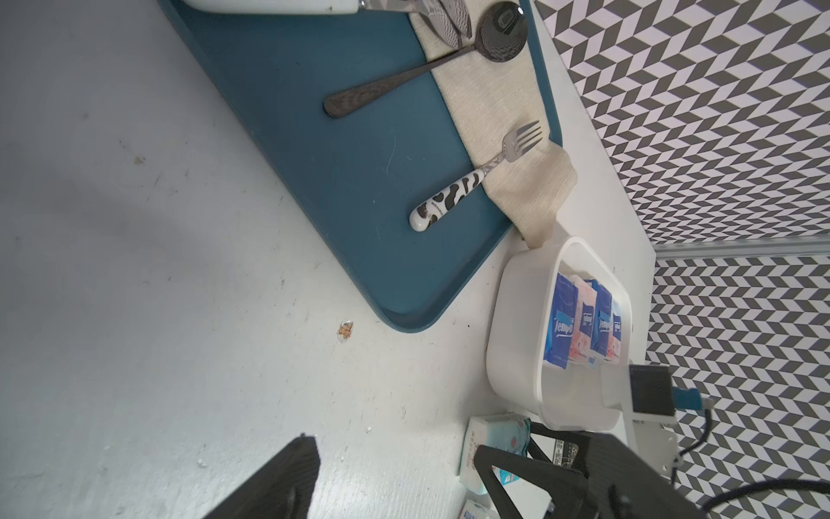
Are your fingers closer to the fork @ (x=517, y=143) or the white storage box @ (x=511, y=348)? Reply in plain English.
Looking at the fork @ (x=517, y=143) and the white storage box @ (x=511, y=348), the one closer to the robot's fingers is the white storage box.
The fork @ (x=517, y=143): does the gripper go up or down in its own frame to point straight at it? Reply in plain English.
To aim directly at the fork @ (x=517, y=143), the end effector must shift, in its own frame, up.
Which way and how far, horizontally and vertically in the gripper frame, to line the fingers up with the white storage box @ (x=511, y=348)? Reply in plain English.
In the tool frame, pointing the fingers straight at the white storage box @ (x=511, y=348) calls for a shift of 68 millimeters right and 84 millimeters down.
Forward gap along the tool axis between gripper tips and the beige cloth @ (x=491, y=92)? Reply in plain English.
The forward offset of the beige cloth @ (x=491, y=92) from the gripper's fingertips along the tool axis is 244 millimeters.
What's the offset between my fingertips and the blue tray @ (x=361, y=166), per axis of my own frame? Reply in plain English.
In the tool frame, the blue tray @ (x=361, y=166) is offset from the fingertips by 47 millimeters left, 60 millimeters up and 138 millimeters forward.
